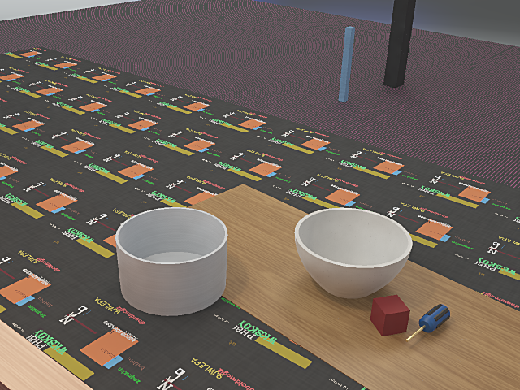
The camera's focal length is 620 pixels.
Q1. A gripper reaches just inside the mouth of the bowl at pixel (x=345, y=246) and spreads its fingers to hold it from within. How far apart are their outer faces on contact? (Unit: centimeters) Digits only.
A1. 13.8

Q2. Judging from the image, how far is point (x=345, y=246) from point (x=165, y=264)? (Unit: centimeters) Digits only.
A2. 27.1

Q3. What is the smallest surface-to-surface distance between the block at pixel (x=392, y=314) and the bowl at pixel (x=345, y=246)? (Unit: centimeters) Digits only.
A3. 1.7

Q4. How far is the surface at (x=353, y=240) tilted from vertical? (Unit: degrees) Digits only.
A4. 31

